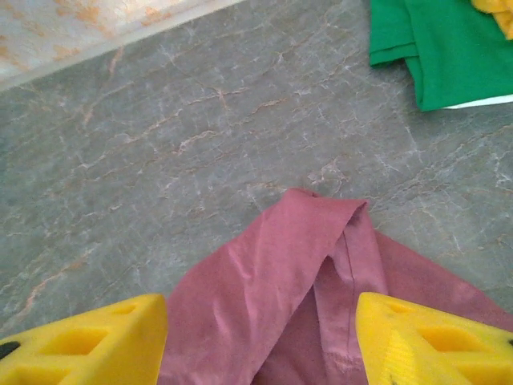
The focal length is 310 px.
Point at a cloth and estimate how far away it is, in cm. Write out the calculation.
Location: (262, 312)
Edge pixels: (176, 287), (474, 287)
Size in the image = 474 - 176 = 298 px
Actual size ≈ 21.8 cm
Depth = focal length * actual size / size in the image = 310 * 21.8 / 298 = 22.7 cm
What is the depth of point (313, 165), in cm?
26.2
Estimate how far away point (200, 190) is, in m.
0.288
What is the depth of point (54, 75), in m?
0.396
